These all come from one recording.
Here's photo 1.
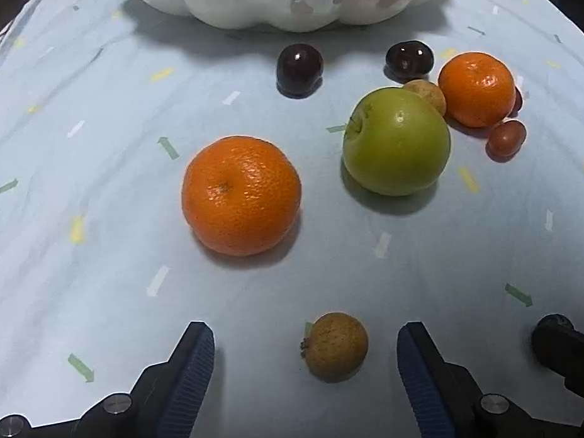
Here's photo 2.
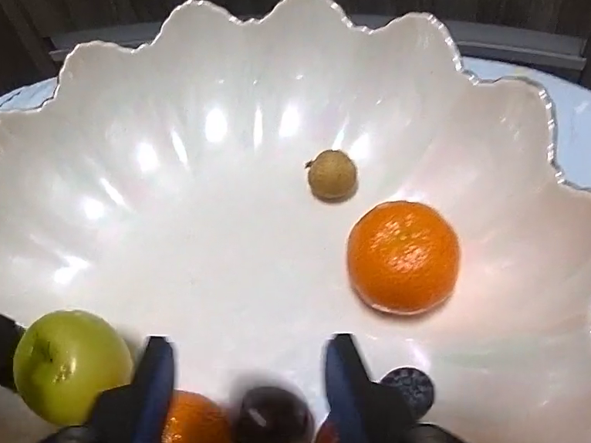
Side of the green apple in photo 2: left.
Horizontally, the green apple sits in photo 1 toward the right.
